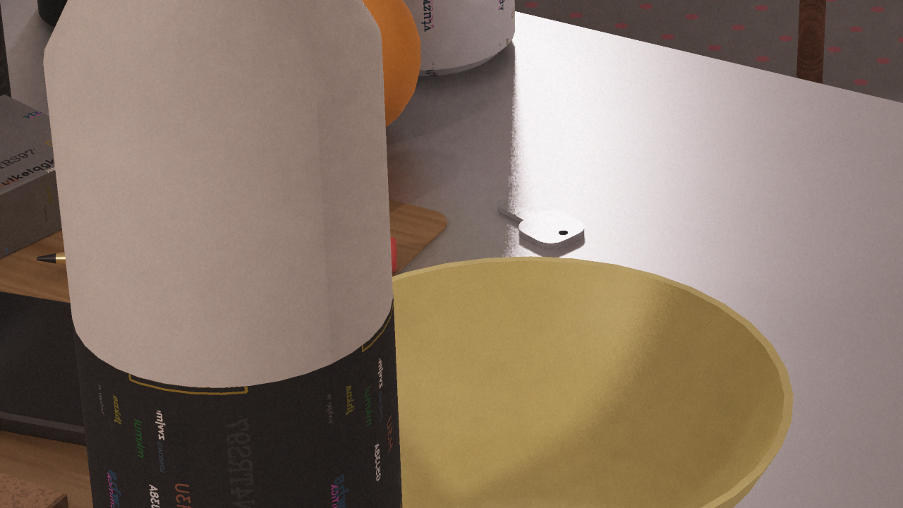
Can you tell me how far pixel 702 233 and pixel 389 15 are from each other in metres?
0.159

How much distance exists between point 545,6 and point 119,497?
2.463 m

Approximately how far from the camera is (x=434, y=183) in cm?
112.9

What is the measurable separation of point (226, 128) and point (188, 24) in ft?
0.089

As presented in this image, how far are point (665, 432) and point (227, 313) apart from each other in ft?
0.924

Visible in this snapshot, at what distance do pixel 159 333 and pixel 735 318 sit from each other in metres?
0.291

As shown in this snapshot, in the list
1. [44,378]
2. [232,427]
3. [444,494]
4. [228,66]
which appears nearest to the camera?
[228,66]

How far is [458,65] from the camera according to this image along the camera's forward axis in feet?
3.961

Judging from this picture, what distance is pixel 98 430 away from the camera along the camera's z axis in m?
0.745

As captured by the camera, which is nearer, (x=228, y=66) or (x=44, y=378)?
(x=228, y=66)

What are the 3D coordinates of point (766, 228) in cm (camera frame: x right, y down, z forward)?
(12.5, -1.0, 108.9)

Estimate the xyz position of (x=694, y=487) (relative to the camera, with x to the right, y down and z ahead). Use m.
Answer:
(0.081, 0.078, 0.919)

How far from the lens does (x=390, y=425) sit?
759 millimetres

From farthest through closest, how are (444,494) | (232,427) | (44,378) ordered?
1. (44,378)
2. (444,494)
3. (232,427)

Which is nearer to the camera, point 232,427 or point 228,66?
point 228,66

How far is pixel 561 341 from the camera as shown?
3.209ft

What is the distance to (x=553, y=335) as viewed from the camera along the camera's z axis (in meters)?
0.979

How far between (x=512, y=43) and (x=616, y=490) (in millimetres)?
357

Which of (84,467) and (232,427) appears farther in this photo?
(84,467)

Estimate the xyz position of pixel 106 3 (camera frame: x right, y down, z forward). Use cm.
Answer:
(-8.6, -6.3, 68.4)

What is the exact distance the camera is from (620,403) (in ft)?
3.161

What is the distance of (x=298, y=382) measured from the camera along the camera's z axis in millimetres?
720

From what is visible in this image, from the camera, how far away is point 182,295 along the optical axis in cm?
70.1
